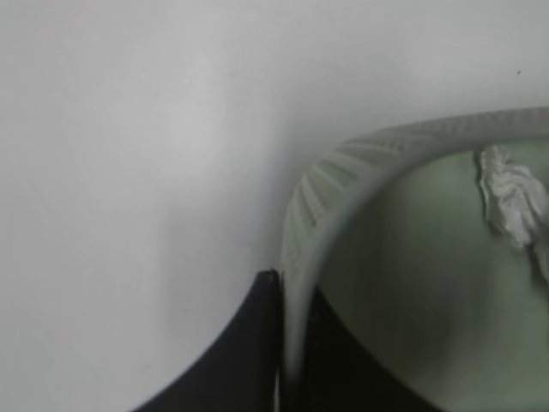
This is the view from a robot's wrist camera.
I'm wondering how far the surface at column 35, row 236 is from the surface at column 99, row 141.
6.0 centimeters.

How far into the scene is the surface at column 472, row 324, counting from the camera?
20.8 centimeters.

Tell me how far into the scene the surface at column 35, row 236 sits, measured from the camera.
21.5 centimeters.

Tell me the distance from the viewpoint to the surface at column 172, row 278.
21.8 centimeters.

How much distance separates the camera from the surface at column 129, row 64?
20.1 centimeters.

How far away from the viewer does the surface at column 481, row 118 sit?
20.2 centimeters.

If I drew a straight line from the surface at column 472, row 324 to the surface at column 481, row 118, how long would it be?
10.0 centimeters.

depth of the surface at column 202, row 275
21.8 centimeters.

